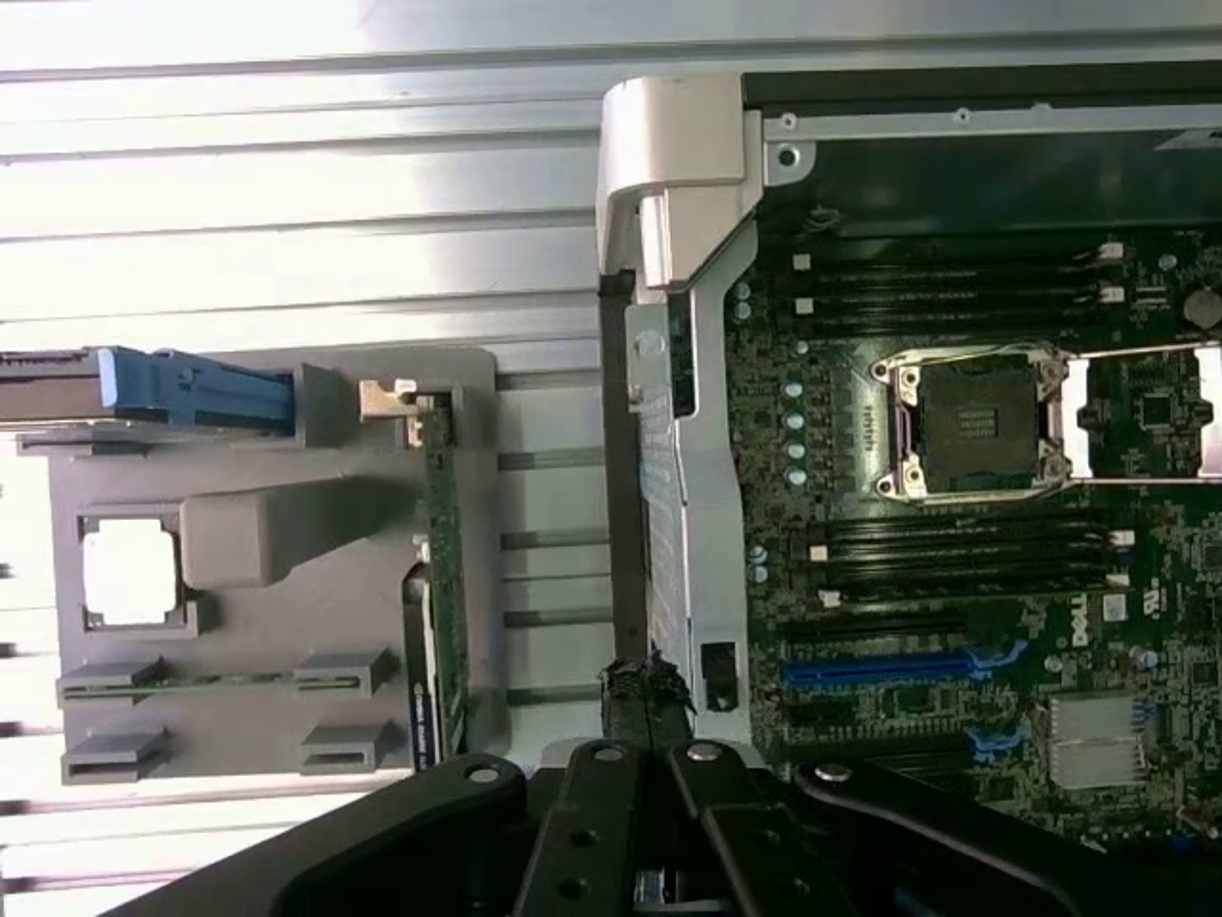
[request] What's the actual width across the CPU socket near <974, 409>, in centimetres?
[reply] Roughly 8.2 cm.
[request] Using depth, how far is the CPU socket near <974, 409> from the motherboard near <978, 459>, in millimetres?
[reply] 24 mm
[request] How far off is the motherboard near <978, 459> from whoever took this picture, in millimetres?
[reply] It's 362 mm away.
